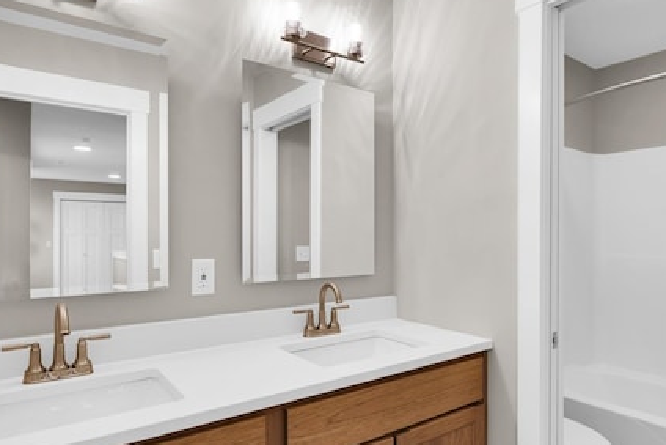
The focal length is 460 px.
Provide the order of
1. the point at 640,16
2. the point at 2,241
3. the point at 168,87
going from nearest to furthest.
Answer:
the point at 2,241
the point at 168,87
the point at 640,16

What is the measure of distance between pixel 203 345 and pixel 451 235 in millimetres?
1012

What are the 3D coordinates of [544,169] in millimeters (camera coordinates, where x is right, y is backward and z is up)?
(705, -1459, 177)

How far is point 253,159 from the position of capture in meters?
1.75

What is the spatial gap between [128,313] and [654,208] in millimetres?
2660

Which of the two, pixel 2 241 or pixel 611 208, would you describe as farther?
pixel 611 208

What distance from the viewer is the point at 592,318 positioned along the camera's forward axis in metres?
2.63

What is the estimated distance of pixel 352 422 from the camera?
50.5 inches

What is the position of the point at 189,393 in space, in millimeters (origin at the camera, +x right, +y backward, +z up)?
(-345, -1160, -421)

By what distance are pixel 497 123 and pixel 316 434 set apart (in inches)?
47.3

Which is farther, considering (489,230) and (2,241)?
(489,230)

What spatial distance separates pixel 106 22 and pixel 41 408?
1127mm

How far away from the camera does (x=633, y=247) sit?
2499 mm

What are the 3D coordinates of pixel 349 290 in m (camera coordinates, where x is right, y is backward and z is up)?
(0.08, -2.00, -0.30)

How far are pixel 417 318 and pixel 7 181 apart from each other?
1.50m

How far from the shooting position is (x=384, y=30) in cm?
214

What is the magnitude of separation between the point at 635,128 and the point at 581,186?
17.0 inches

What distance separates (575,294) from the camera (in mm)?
2574

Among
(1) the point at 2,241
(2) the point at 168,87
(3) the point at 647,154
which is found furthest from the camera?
(3) the point at 647,154

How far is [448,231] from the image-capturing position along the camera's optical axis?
1.83 meters

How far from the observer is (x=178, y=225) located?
162cm

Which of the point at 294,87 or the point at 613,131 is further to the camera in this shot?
the point at 613,131

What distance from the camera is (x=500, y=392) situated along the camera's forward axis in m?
1.59
